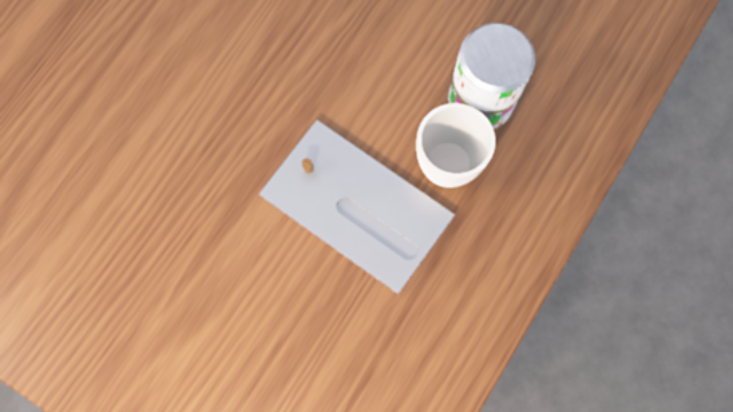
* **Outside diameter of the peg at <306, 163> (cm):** 1.2
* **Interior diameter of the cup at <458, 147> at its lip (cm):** 7.0
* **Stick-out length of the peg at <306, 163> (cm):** 1.8
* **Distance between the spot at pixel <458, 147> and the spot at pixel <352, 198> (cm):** 13.2
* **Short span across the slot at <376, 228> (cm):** 2.0
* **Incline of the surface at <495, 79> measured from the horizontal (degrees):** 2
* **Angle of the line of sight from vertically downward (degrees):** 15
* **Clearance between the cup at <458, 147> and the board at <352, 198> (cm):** 1.6
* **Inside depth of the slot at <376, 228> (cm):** 0.7
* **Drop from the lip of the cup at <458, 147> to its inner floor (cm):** 7.2
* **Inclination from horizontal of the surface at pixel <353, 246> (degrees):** 0
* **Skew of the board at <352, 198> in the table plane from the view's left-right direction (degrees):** 36
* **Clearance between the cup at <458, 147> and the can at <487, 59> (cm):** 0.8
